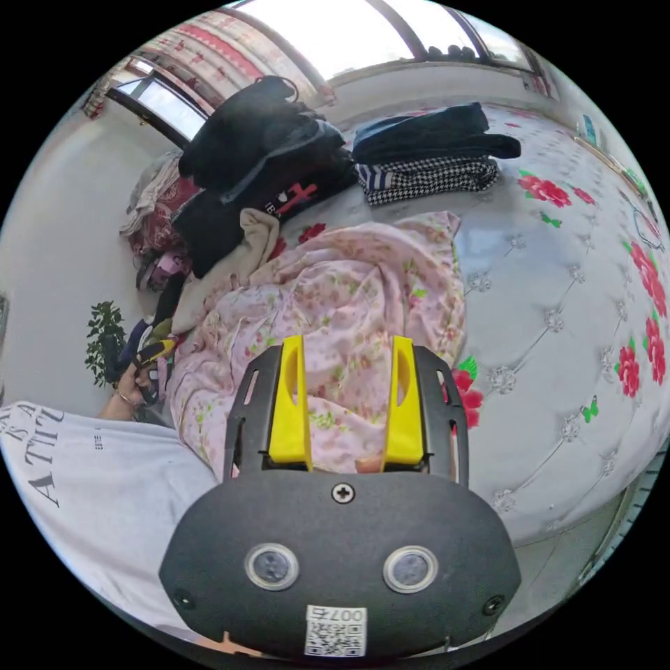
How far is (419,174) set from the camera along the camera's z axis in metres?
0.325

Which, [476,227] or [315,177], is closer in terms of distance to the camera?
[476,227]

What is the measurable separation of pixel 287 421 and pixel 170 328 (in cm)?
102.0

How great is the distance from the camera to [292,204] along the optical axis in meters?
0.559

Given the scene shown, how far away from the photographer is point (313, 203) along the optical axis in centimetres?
56.6

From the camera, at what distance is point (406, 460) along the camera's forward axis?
0.057 metres

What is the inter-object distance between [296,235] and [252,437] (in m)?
0.607

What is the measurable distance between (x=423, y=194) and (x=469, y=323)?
341mm

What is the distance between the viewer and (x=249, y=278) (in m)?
0.539

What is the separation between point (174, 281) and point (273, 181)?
3.545 ft

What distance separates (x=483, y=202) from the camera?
0.286 metres

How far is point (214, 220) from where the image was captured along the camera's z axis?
565 mm

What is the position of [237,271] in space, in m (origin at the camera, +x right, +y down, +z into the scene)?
(-0.327, -0.237, 0.580)

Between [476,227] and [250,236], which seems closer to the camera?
[476,227]

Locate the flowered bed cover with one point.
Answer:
(558, 335)

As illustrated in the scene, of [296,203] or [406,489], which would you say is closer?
[406,489]

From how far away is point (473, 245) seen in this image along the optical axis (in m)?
0.271

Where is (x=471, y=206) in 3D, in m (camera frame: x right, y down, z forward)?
(0.289, -0.291, 0.297)
